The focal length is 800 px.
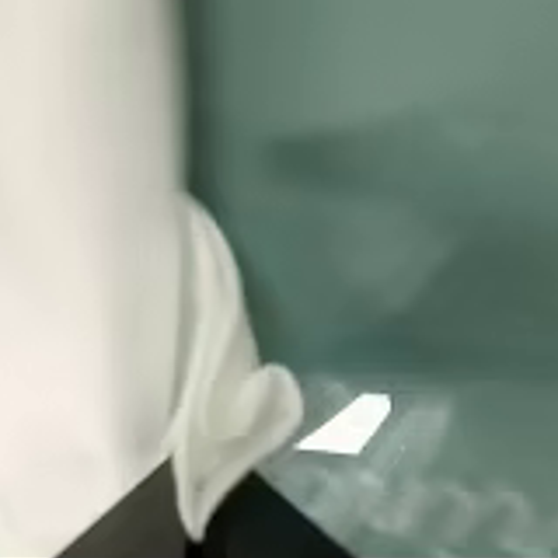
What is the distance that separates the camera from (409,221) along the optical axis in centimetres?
14.5

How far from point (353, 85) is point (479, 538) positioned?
0.099 metres

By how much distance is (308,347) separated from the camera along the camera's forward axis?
0.171 m

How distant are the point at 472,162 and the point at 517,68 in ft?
0.057

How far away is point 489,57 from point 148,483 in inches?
3.99

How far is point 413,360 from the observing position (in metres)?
0.159

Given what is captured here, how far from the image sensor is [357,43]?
13.1cm

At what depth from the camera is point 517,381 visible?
0.150 m

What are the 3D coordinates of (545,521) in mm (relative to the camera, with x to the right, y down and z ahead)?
(52, 48, 161)

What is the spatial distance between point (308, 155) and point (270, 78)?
15 mm

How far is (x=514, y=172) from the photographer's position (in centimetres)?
13.1

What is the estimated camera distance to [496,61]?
0.122 m

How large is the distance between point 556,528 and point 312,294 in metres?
0.065

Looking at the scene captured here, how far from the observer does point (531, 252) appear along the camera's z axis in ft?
0.448

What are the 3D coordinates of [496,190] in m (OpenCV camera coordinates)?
(0.035, -0.014, 0.134)

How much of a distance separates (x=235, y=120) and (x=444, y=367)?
62 mm

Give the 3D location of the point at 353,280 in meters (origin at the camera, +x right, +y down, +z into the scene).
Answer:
(0.014, 0.000, 0.157)

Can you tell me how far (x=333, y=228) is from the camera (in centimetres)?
15.4
